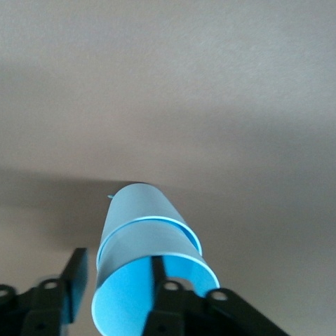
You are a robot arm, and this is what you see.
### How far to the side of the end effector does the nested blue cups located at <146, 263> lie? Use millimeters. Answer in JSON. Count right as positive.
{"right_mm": 17}

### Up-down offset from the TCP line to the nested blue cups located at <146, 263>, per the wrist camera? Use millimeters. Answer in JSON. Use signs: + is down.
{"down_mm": -11}

